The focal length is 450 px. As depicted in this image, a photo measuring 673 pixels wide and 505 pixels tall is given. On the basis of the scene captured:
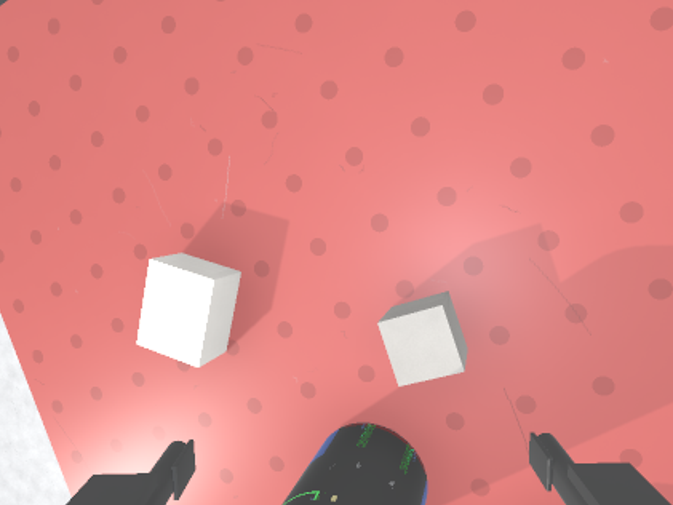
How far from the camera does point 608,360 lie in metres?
0.241

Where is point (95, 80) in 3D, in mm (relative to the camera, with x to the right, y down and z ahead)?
(-170, -122, 330)

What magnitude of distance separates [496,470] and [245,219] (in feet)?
0.729

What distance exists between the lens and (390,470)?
24.9cm

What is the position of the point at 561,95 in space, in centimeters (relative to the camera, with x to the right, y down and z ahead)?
(12.1, -8.4, 23.3)

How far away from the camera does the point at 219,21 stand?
0.293 metres

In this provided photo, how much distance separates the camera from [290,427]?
312 millimetres

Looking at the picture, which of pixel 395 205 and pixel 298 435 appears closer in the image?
pixel 395 205

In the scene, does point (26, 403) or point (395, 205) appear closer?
point (395, 205)

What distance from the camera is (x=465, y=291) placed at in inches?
10.32

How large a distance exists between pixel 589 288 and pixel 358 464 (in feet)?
0.518

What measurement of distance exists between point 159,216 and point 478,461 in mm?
266

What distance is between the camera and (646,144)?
0.731ft

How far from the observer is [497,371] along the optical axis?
26.2 cm

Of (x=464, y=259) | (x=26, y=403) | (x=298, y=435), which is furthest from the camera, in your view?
(x=26, y=403)

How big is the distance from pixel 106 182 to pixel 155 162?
46mm

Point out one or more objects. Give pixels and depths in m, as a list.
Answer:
- can (357, 486): 0.228 m
- block (424, 339): 0.236 m

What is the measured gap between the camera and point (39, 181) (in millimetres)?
358
